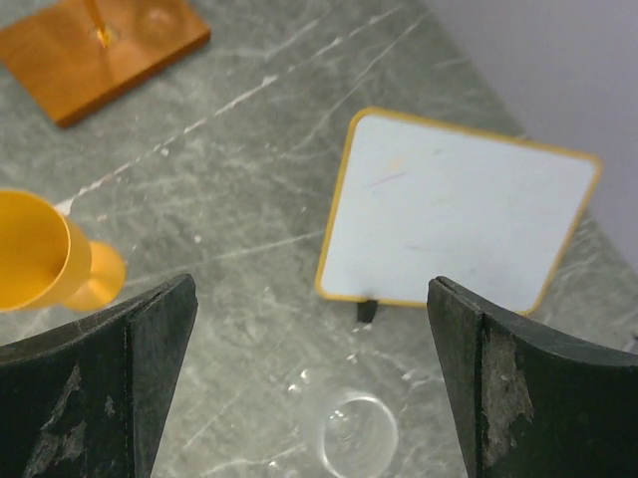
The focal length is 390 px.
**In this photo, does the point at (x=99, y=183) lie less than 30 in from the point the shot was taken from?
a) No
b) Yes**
b

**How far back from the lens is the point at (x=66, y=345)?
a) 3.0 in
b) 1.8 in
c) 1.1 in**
a

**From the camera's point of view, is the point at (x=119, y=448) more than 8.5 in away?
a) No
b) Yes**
a

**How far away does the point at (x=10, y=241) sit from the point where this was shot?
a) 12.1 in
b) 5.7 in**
a

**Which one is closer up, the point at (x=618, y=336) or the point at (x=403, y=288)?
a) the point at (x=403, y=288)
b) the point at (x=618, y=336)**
a

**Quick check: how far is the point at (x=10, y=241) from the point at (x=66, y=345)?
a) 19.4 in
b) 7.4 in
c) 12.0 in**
c

